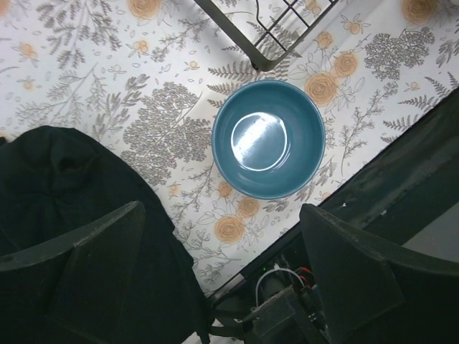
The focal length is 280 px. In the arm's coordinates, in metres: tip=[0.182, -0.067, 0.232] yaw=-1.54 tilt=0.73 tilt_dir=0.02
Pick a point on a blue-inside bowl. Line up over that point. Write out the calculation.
Blue-inside bowl: at (268, 132)
Spot straight below the gripper: (222, 174)
Offset right in the image ≈ 0.051 m
Offset up in the image ≈ 0.039 m
Image right, in the arm's axes = (cos(yaw), sin(yaw)) = (cos(-1.54), sin(-1.54)) = (0.031, -1.000)
Image up, in the arm's axes = (-sin(yaw), cos(yaw)) = (1.000, 0.031)
Move = offset right * image right + offset up * image up = 0.051 * (0.031, -1.000) + 0.039 * (1.000, 0.031) = (0.041, -0.050) m
New position = tip + move = (0.182, -0.067) + (0.041, -0.050) = (0.223, -0.117) m
Length of the move = sqrt(0.041^2 + (-0.050)^2) = 0.065 m
Lined up before moving (within 0.02 m)? 0.065 >= 0.02, so no
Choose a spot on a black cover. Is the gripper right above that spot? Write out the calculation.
Black cover: at (70, 171)
Spot straight below the gripper: (222, 174)
Offset right in the image ≈ -0.162 m
Offset up in the image ≈ -0.001 m
Image right, in the arm's axes = (cos(yaw), sin(yaw)) = (cos(-1.54), sin(-1.54)) = (0.031, -1.000)
Image up, in the arm's axes = (-sin(yaw), cos(yaw)) = (1.000, 0.031)
Move = offset right * image right + offset up * image up = -0.162 * (0.031, -1.000) + (-0.001) * (1.000, 0.031) = (-0.006, 0.162) m
New position = tip + move = (0.182, -0.067) + (-0.006, 0.162) = (0.176, 0.095) m
Length of the move = sqrt((-0.006)^2 + 0.162^2) = 0.162 m
Lined up (within 0.02 m)? 0.162 >= 0.02, so no
